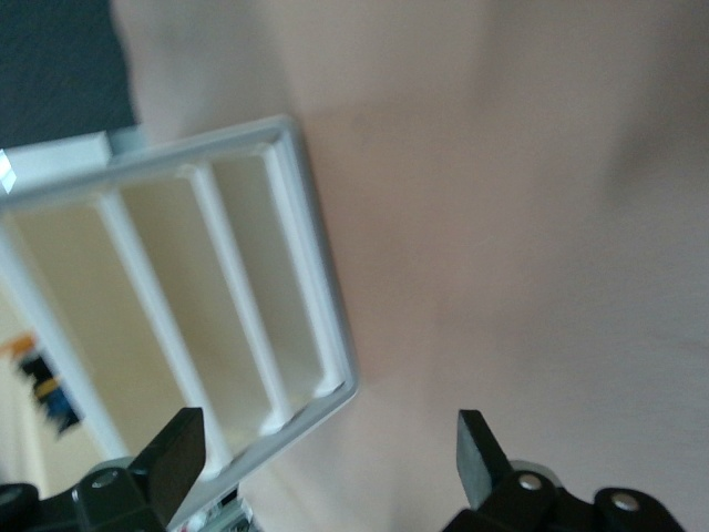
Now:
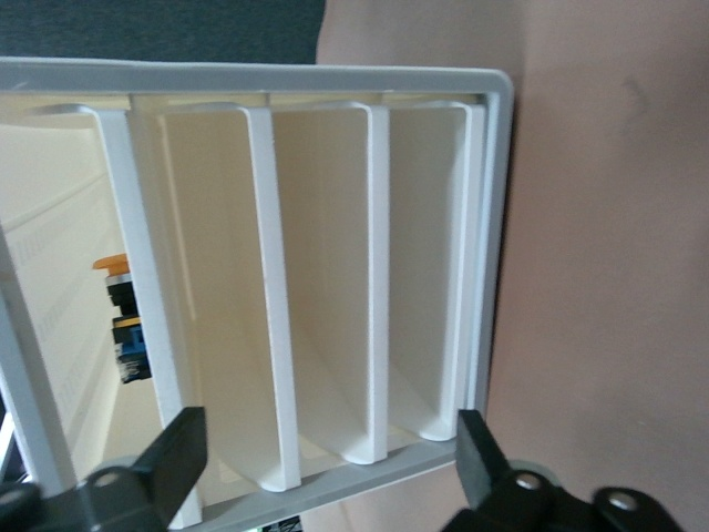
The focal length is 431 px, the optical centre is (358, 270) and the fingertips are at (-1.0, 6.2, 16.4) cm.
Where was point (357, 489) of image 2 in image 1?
[276, 448]
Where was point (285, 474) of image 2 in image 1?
[216, 459]
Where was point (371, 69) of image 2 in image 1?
[186, 144]
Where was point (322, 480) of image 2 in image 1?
[248, 453]
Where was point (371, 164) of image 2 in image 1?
[211, 208]
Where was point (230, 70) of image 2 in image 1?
[77, 172]
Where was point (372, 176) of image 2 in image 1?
[213, 214]
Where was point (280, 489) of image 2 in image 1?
[216, 473]
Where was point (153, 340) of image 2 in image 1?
[78, 387]
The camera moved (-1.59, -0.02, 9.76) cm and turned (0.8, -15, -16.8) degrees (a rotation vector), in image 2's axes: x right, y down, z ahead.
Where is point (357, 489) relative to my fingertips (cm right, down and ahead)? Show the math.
Same point in image 1: (276, 448)
Lens distortion: small
With the camera's turn undone = (276, 448) rotated by (-0.8, 15, 16.8) degrees = (341, 435)
Disparity in y = 435 - 489 = -54 px
Pixels from centre = 435 - 270 = 165 px
Depth = (focal length * move down - pixels from centre * move ahead) / disparity = (431 * (-0.02) - 165 * 9.76) / (-54) = (-8.62 - 1610.4) / (-54) = -1619.02 / (-54) = 30.0 cm
Right of the camera = (x - centre x) * depth / focal length = (357 - 358) * 30.0 / 431 = -0.1 cm
Down from the camera = (y - centre y) * depth / focal length = (489 - 270) * 30.0 / 431 = 15.2 cm
From the fingertips = (right, down, depth) - fingertips = (-0.1, 15.2, 30.0) - (-1.0, 6.2, 16.4) = (0.9, 9.0, 13.6) cm
Would the fingertips close on that exact spot? no
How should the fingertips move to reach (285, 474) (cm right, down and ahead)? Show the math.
Same point in image 1: (216, 459)
Lens distortion: small
With the camera's turn undone = (216, 459) rotated by (-0.8, 15, 16.8) degrees = (286, 423)
Disparity in y = 423 - 474 = -51 px
Pixels from centre = 423 - 270 = 153 px
Depth = (focal length * move down - pixels from centre * move ahead) / disparity = (431 * (-0.02) - 153 * 9.76) / (-51) = (-8.62 - 1493.28) / (-51) = -1501.9 / (-51) = 29.4 cm
Right of the camera = (x - centre x) * depth / focal length = (285 - 358) * 29.4 / 431 = -5.0 cm
Down from the camera = (y - centre y) * depth / focal length = (474 - 270) * 29.4 / 431 = 13.9 cm
From the fingertips = (right, down, depth) - fingertips = (-5.0, 13.9, 29.4) - (-1.0, 6.2, 16.4) = (-4.0, 7.7, 13.0) cm
Would the fingertips close on that exact spot? no
